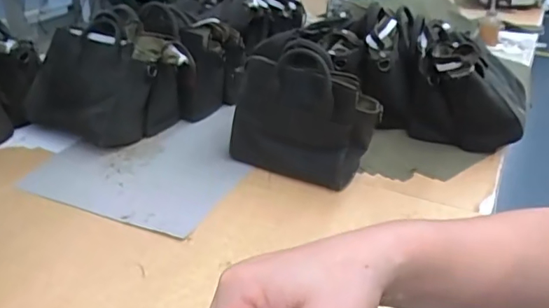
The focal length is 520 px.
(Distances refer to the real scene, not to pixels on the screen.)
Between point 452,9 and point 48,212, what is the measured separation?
1.415 metres

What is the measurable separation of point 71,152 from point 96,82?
0.143m

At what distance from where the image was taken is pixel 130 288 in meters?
0.728

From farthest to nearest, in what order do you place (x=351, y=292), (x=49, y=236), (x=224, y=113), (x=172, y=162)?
(x=224, y=113)
(x=172, y=162)
(x=49, y=236)
(x=351, y=292)

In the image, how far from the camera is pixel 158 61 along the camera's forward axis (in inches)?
38.45

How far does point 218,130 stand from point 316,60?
0.939 feet

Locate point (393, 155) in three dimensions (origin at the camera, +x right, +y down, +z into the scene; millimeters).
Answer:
(270, 4, 1168)

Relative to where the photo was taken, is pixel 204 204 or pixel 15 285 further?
pixel 204 204

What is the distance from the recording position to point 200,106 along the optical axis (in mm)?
1146

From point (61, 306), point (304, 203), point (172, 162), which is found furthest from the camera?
point (172, 162)

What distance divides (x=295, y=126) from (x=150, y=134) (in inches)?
13.23

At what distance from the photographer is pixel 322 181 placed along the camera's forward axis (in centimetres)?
96.4

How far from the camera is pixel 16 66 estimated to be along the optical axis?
3.276 ft

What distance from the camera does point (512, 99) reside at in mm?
1094

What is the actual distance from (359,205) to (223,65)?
1.394 feet

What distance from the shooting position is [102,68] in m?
1.003

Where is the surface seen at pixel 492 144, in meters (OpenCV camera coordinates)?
(0.443, -0.019, 1.050)

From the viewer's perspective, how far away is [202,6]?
137.4 cm

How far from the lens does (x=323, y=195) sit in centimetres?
92.7

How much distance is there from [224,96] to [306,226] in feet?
1.566

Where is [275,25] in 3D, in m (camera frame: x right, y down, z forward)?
(0.003, -0.344, 1.383)

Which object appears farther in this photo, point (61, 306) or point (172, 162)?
point (172, 162)

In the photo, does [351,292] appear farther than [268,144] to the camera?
No
